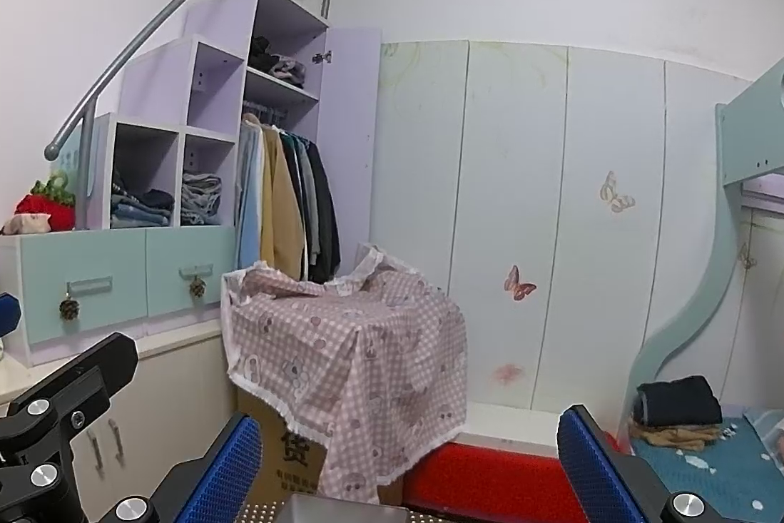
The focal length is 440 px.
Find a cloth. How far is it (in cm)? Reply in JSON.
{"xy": [359, 361], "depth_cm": 105.9}
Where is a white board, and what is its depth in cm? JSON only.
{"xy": [616, 103], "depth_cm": 141.0}
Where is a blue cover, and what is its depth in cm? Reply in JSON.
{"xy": [739, 474], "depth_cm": 101.4}
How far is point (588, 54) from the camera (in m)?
1.416
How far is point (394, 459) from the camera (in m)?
1.223
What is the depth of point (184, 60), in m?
1.047
